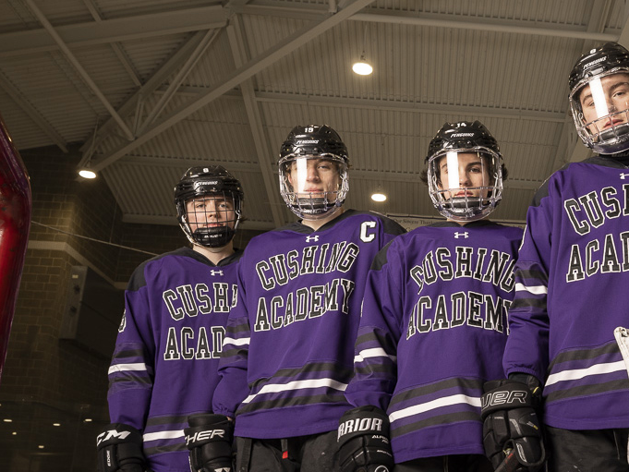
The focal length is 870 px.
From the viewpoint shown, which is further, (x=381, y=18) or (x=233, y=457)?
(x=381, y=18)

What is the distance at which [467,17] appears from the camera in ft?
26.2

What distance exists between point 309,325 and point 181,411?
2.27 feet

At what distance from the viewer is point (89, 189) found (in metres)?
11.5

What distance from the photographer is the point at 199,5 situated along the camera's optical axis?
8.38 metres

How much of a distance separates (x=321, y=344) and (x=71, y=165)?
8.76 meters

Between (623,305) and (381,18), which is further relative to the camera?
(381,18)

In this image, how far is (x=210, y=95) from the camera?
8.93 meters

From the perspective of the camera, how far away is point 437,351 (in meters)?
2.55

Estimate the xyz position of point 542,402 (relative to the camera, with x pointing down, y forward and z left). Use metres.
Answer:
(0.44, 2.20, -0.59)

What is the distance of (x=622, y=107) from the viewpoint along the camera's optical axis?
2.30 metres

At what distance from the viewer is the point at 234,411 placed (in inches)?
124

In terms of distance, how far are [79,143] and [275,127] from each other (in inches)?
97.4

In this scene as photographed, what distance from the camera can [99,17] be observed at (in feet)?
27.2

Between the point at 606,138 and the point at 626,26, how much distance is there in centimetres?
527

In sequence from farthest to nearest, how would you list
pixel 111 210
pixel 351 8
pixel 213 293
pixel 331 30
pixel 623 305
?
pixel 111 210 > pixel 331 30 > pixel 351 8 > pixel 213 293 > pixel 623 305

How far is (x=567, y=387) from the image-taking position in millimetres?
2089

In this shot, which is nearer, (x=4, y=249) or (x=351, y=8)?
(x=4, y=249)

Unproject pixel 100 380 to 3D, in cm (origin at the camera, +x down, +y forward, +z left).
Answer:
(186, 1220, 267)

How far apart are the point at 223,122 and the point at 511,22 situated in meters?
3.78

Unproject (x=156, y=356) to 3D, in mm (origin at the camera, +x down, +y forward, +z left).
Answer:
(457, 3542, 575)

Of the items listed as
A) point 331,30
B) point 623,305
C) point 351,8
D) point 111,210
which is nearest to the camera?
point 623,305

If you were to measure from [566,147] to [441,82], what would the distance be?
5.57ft
